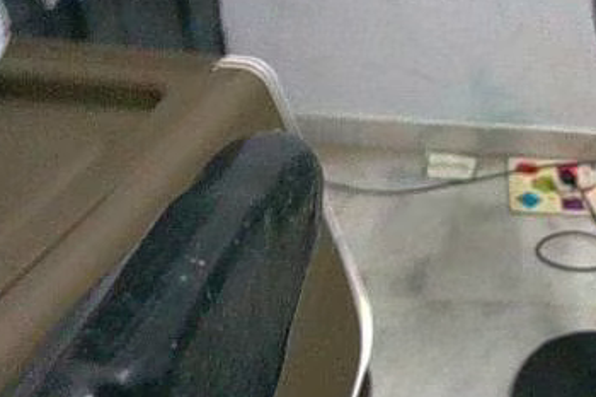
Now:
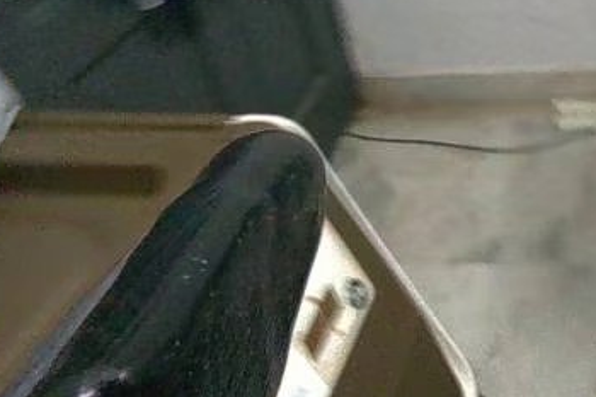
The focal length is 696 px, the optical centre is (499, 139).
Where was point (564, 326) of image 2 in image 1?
[421, 353]
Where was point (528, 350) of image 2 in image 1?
[386, 374]
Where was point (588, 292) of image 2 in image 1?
[445, 323]
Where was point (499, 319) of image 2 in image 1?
hidden
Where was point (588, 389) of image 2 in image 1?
out of view
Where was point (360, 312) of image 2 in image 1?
hidden
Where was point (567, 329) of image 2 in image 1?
[424, 356]
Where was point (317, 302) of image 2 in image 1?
hidden
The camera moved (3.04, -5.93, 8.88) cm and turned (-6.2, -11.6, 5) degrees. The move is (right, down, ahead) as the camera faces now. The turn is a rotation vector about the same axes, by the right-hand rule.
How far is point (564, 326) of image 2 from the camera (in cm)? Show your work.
Match in image 1: (421, 353)
Lens distortion: small
Without the rotation = (421, 353) rotated by (6.2, 11.6, -5) degrees = (578, 273)
Parallax in y = 273 - 326 = -53 px
Pixels from centre = 273 - 139 = 134 px
Depth = (focal length · move down - pixels from centre · move ahead) / parallax = (696 · (-5.93) - 134 · 8.88) / (-53) = (-4127.28 - 1189.92) / (-53) = -5317.2 / (-53) = 100.3 cm
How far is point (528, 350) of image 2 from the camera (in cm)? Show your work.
Match in image 1: (386, 374)
Lens distortion: small
Without the rotation = (386, 374) rotated by (6.2, 11.6, -5) degrees = (546, 293)
Parallax in y = 293 - 350 = -57 px
Pixels from centre = 293 - 139 = 154 px
Depth = (focal length · move down - pixels from centre · move ahead) / parallax = (696 · (-5.93) - 154 · 8.88) / (-57) = (-4127.28 - 1367.52) / (-57) = -5494.8 / (-57) = 96.4 cm
